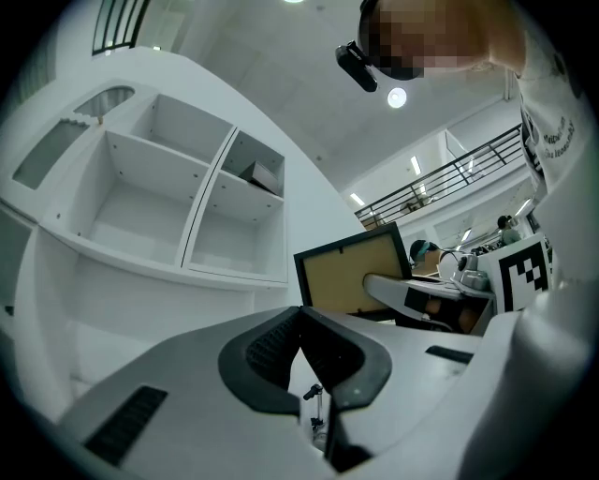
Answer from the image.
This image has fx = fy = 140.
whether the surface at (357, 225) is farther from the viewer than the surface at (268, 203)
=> yes
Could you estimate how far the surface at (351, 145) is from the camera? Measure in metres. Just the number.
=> 3.00
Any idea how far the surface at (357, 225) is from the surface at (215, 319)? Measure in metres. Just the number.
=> 1.93
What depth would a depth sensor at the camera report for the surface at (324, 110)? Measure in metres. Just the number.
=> 2.31
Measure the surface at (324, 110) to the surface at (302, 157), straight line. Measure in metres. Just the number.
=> 1.93
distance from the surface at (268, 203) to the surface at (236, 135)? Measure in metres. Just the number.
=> 0.36
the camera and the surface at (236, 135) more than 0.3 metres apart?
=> yes
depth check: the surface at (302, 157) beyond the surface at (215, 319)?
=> yes
